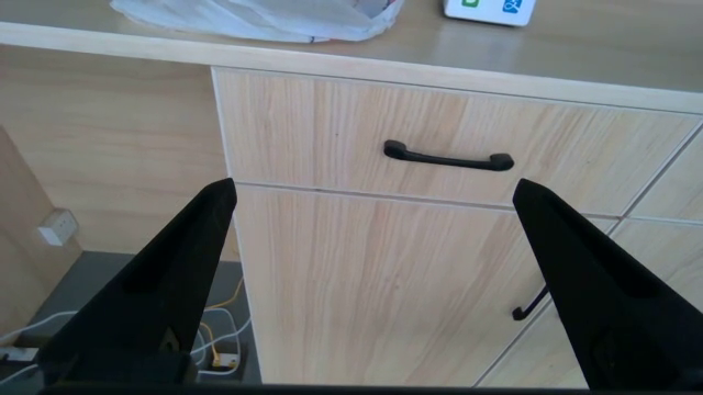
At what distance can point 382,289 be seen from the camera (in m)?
0.53

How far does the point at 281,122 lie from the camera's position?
34.4 cm

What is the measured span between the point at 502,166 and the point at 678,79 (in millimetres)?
173

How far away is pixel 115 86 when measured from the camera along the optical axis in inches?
33.68

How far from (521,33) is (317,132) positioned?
0.830ft

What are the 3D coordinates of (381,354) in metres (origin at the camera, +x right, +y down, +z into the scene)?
(0.058, 0.278, 0.669)

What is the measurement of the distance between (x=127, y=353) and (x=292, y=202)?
34.9cm

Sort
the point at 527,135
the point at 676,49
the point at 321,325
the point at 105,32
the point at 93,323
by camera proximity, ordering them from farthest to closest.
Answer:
1. the point at 321,325
2. the point at 676,49
3. the point at 527,135
4. the point at 105,32
5. the point at 93,323

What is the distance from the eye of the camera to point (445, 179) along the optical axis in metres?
0.39

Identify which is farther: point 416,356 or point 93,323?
point 416,356

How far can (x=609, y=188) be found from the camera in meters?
0.39

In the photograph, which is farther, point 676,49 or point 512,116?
point 676,49

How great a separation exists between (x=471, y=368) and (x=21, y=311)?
1225 millimetres

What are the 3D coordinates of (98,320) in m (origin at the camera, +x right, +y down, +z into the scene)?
(-0.049, 0.023, 0.072)

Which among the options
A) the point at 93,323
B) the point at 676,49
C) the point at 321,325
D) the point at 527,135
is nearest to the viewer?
the point at 93,323

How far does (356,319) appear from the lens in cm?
58.7

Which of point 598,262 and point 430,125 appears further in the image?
point 430,125

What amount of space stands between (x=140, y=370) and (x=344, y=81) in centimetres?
28.5

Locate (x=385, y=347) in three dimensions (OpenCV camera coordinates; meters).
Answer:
(0.062, 0.256, 0.647)

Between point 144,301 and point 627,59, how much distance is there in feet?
1.52

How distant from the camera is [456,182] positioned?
1.269ft

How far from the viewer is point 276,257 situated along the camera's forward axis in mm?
482

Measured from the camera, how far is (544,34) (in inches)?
15.93
